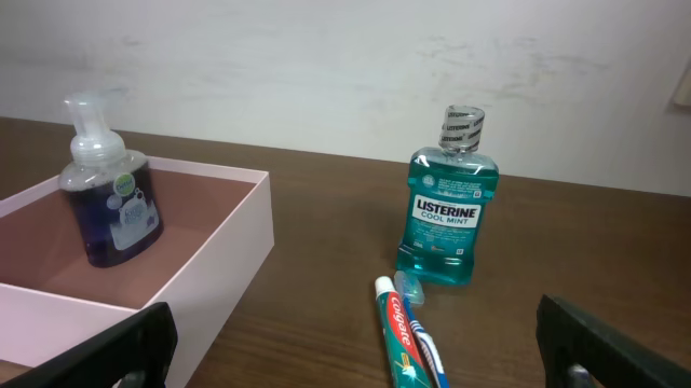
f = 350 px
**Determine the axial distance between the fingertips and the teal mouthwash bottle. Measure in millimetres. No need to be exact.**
206

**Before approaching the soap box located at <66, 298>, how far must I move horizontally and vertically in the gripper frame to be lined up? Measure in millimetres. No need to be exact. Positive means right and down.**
(-162, 70)

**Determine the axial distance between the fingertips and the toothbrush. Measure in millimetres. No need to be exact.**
135

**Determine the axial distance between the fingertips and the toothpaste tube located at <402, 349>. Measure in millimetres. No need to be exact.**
121

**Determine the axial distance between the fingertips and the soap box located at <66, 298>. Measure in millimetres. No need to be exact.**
86

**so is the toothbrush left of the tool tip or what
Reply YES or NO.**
NO

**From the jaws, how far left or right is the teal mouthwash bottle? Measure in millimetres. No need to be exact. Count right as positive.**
94

